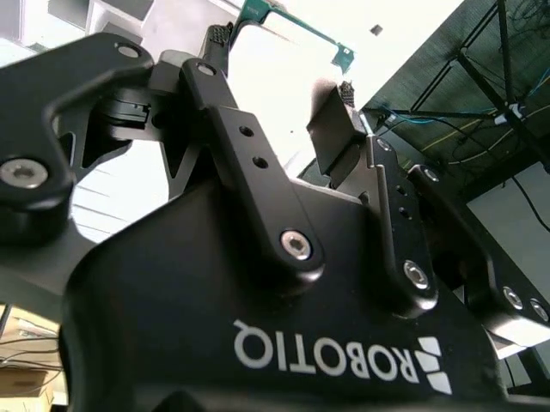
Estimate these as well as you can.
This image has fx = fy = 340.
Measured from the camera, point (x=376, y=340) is 73 millimeters away.
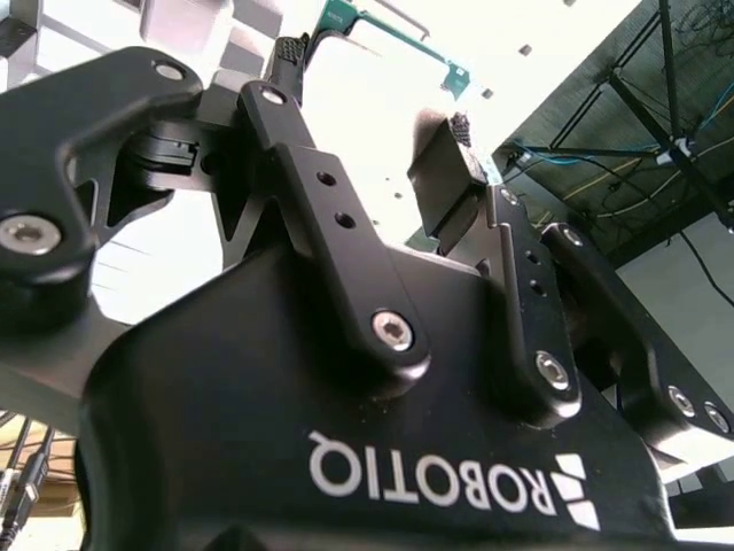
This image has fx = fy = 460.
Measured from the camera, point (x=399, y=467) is 64 millimeters away.
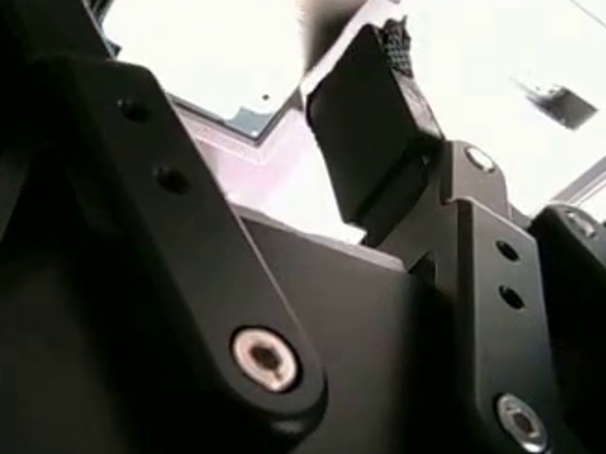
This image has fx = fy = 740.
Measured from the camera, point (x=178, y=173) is 86 millimeters away.
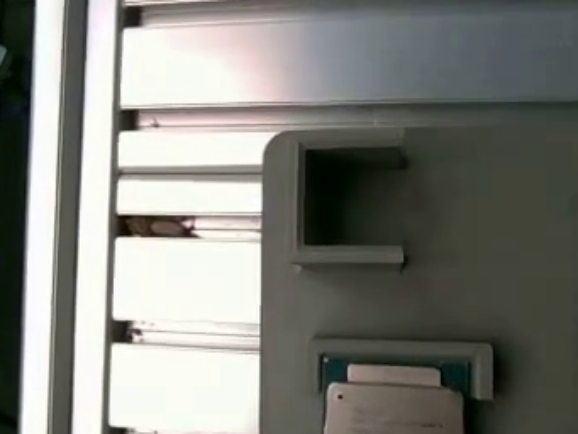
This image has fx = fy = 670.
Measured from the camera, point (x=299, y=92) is 238 millimeters away.
